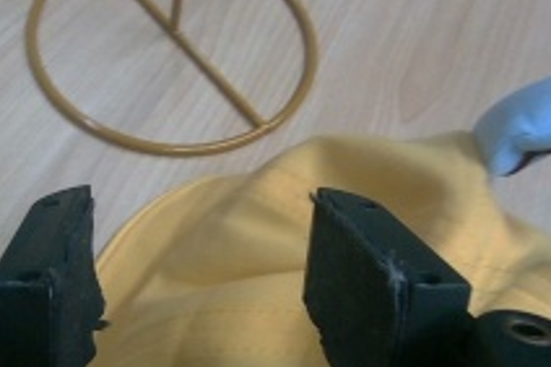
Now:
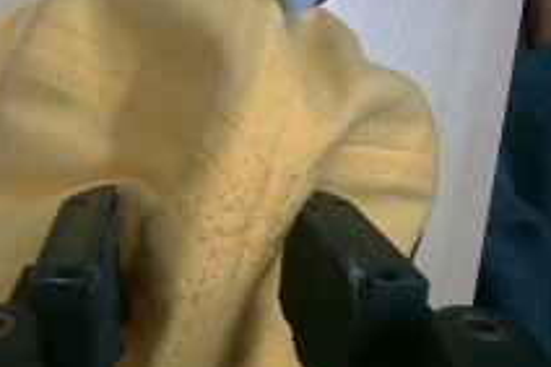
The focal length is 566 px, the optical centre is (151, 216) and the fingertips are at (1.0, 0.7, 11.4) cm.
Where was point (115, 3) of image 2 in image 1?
[338, 165]
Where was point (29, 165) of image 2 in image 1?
[241, 262]
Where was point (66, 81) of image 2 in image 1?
[288, 208]
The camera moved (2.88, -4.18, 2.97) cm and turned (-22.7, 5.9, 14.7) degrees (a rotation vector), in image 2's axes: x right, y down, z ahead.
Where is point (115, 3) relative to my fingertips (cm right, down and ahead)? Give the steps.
Same point in image 1: (338, 165)
Lens distortion: small
Without the rotation = (338, 165) rotated by (22.7, -5.9, -14.7) degrees = (245, -122)
Disparity in x = 245 − 115 = 130 px
Pixels from centre = 245 − 151 = 94 px
Depth = (focal length × move right − pixels from centre × move ahead) ÷ disparity = (566 × 2.88 − 94 × 2.97) ÷ 130 = (1630.08 − 279.18) ÷ 130 = 1350.9 ÷ 130 = 10.4 cm
Right of the camera = (x − centre x) × depth ÷ focal length = (115 − 151) × 10.4 ÷ 566 = -0.7 cm
Down from the camera = (y − centre y) × depth ÷ focal length = (3 − 216) × 10.4 ÷ 566 = -3.9 cm
Offset = (right, down, depth) − fingertips = (-0.7, -3.9, 10.4) − (1.0, 0.7, 11.4) = (-1.7, -4.6, -1.0) cm
Between the fingers? no
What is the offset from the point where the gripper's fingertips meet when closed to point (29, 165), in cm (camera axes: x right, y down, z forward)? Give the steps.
Same point in image 1: (241, 262)
Lens distortion: small
Without the rotation = (241, 262) rotated by (22.7, -5.9, -14.7) degrees = (164, 16)
Disparity in y = 16 − 165 = -149 px
Pixels from centre = 16 − 216 = -200 px
Depth = (focal length × move down − pixels from centre × move ahead) ÷ disparity = (566 × (-4.18) − (-200) × 2.97) ÷ (-149) = (-2365.88 − (-594)) ÷ (-149) = -1771.88 ÷ (-149) = 11.9 cm
Right of the camera = (x − centre x) × depth ÷ focal length = (29 − 151) × 11.9 ÷ 566 = -2.6 cm
Down from the camera = (y − centre y) × depth ÷ focal length = (165 − 216) × 11.9 ÷ 566 = -1.1 cm
Offset = (right, down, depth) − fingertips = (-2.6, -1.1, 11.9) − (1.0, 0.7, 11.4) = (-3.6, -1.8, 0.5) cm
Between the fingers? maybe
